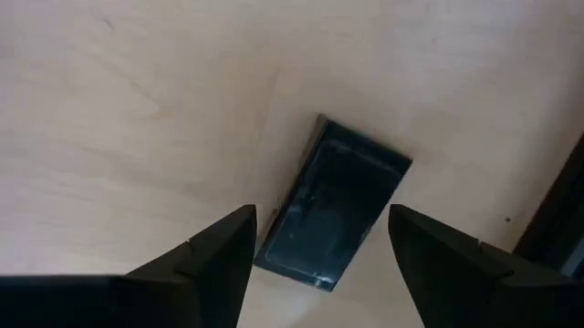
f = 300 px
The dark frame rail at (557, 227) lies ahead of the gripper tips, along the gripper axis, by 1.6 centimeters.
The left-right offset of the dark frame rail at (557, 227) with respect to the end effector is 10.5 centimeters to the right.
